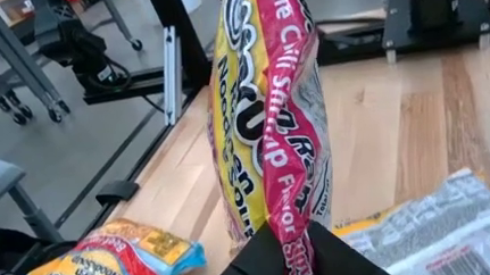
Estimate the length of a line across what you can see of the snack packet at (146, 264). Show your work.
Real size ≈ 14.7 cm
Opposite edges: (43, 264), (204, 264)
Apparent size = 204 - 43 = 161 px
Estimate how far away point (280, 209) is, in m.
0.090
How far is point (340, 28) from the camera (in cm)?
60.1
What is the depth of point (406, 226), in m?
0.247
